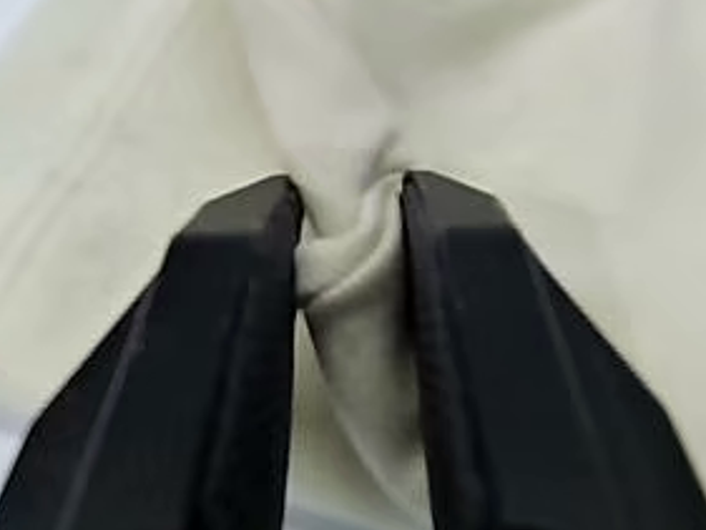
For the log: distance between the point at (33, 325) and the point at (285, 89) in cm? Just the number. 4.4
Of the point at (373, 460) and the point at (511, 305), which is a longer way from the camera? point at (373, 460)
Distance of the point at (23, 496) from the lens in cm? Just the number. 6.4
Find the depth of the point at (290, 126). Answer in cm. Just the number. 10.4
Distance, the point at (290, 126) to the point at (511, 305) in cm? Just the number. 4.9
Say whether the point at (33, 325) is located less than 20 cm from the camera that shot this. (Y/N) Y.
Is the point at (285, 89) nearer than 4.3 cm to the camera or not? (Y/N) N.
